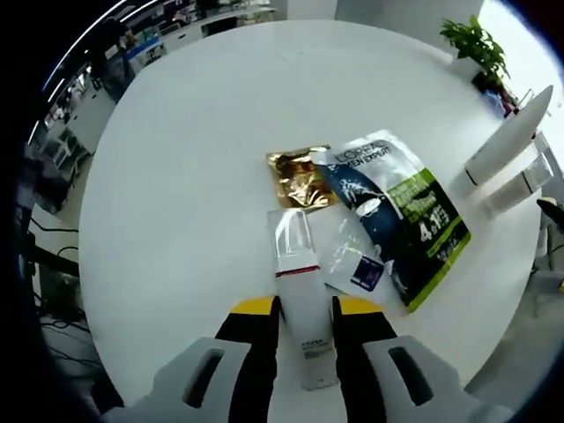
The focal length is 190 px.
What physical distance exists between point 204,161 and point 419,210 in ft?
0.695

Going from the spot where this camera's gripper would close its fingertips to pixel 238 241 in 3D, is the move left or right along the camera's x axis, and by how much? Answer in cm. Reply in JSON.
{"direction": "left", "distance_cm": 4.5}

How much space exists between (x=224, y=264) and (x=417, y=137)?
254 mm

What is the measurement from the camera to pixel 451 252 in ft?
0.439

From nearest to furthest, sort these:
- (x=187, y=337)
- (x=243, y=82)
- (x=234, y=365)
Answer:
(x=234, y=365) < (x=187, y=337) < (x=243, y=82)

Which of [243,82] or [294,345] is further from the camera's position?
[243,82]

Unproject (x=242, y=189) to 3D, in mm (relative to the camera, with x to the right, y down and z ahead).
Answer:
(-49, -24, 154)

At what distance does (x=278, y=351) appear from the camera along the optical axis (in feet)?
0.360

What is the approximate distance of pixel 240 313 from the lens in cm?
8.1

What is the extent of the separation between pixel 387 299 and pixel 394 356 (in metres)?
0.081

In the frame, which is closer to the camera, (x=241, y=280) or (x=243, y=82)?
(x=241, y=280)

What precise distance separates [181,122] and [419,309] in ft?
1.112

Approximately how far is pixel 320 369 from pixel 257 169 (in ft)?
0.572

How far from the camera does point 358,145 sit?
17.5 cm

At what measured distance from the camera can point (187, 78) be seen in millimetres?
243

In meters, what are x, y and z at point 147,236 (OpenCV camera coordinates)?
(-0.147, 0.018, 0.135)

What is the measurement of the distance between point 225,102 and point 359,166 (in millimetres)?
191

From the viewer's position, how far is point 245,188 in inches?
6.07

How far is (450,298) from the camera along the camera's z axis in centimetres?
12.1

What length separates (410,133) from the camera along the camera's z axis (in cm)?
18.9

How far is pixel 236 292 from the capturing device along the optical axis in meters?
0.124

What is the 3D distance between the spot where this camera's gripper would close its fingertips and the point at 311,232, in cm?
4.4

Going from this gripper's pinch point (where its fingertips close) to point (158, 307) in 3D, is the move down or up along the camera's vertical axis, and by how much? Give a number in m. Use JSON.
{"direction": "down", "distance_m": 0.028}

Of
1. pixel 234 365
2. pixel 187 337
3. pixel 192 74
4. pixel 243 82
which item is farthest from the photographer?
pixel 192 74

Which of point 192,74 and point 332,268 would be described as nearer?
point 332,268

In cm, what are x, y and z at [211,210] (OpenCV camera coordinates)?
(-7.5, -0.6, 14.6)

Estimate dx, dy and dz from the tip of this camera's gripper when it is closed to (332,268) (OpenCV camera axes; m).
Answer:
(0.026, -0.013, 0.008)
